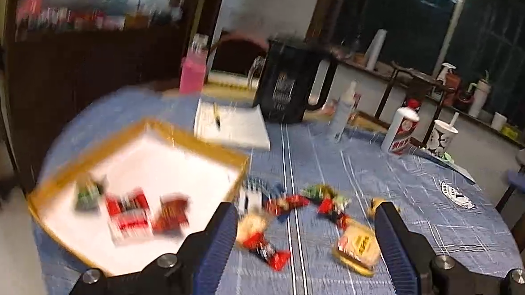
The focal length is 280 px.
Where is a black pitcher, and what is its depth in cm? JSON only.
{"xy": [290, 85], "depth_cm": 72.5}
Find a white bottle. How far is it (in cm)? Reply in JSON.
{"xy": [345, 114], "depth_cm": 74.0}
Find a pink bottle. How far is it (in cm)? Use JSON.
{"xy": [193, 71], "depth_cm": 79.4}
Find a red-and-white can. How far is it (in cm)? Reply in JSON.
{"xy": [403, 132], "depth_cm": 78.5}
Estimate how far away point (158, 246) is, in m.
0.29
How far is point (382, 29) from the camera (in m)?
1.73
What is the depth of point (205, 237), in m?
0.09
